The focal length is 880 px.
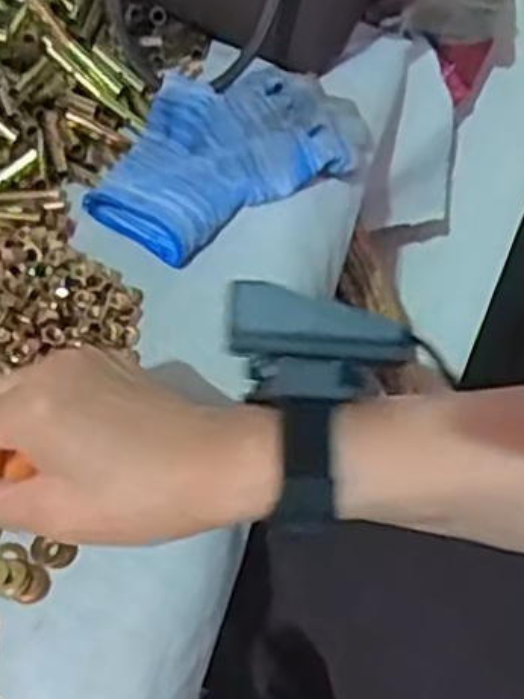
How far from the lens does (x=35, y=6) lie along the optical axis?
595mm

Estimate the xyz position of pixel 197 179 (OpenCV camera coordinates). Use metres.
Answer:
(-0.037, -0.095, 0.529)

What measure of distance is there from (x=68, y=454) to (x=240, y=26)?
388 millimetres

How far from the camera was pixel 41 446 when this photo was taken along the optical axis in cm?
33.0

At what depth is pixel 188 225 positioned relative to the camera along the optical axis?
1.676 ft

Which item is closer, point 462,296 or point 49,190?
point 49,190

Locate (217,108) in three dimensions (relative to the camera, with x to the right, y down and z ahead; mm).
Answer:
(-27, -139, 553)

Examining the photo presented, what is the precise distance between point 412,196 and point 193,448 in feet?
1.50

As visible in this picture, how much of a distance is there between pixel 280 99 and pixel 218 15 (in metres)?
0.10

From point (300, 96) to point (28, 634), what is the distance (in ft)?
1.21

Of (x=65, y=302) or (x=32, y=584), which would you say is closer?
(x=32, y=584)

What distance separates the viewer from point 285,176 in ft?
1.79

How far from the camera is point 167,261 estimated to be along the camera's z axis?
1.699 ft

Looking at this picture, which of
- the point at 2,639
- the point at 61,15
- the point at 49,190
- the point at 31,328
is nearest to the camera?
the point at 2,639

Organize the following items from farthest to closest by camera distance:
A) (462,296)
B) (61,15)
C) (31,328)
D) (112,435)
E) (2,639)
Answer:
(462,296) → (61,15) → (31,328) → (2,639) → (112,435)

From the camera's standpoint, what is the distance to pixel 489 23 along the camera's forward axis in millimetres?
655

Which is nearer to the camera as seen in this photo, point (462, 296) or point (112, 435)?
point (112, 435)

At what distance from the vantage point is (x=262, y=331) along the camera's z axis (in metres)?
0.34

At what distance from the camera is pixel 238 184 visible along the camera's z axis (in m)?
0.54

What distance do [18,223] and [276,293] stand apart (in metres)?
0.24

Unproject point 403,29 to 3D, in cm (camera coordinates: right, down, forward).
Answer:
(10.3, -22.9, 69.5)

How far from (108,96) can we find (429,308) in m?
0.54

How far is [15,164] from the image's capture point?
0.54 meters
